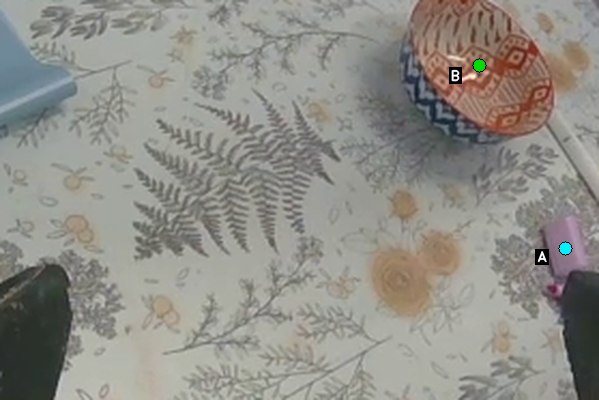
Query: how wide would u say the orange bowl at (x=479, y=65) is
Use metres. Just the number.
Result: 0.113
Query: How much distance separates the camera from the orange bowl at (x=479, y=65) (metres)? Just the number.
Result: 0.611
